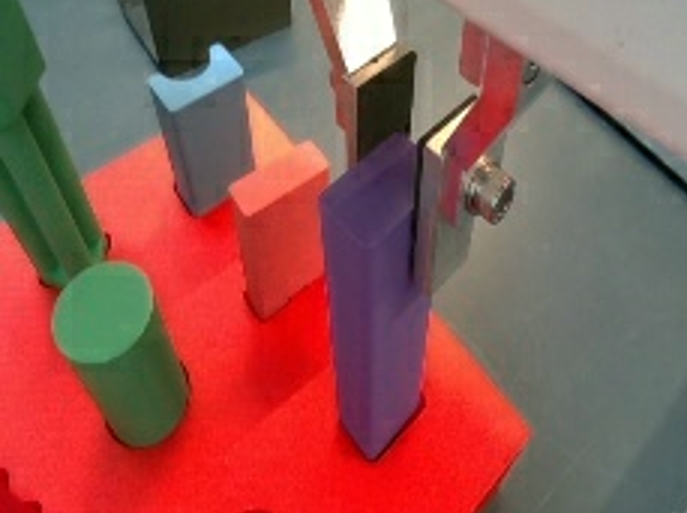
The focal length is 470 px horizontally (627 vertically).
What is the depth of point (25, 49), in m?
0.159
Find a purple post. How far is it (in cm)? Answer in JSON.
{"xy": [379, 316], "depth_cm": 14.4}
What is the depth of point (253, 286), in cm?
21.0
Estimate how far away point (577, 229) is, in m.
0.334
